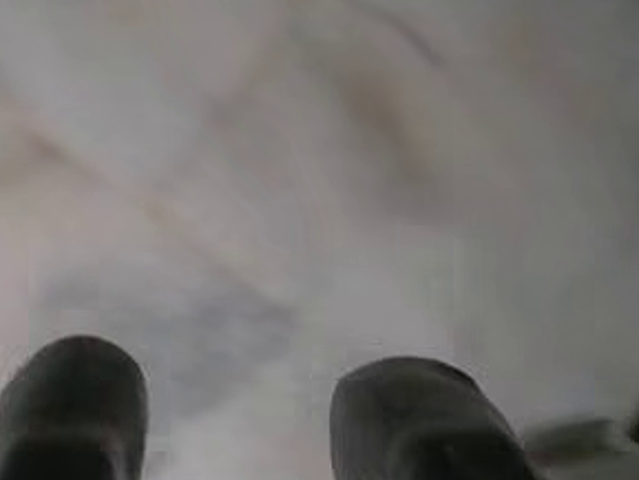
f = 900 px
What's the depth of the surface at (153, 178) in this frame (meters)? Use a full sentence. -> The camera is separated from the surface at (153, 178) by 0.612 meters.
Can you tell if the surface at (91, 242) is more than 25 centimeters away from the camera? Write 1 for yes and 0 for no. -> 1
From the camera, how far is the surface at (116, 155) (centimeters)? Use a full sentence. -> The range from the camera to the surface at (116, 155) is 61.0 centimeters.
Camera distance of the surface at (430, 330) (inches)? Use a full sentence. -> Measured from the camera, the surface at (430, 330) is 24.5 inches away.
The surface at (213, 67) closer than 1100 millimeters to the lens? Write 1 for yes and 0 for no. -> 1
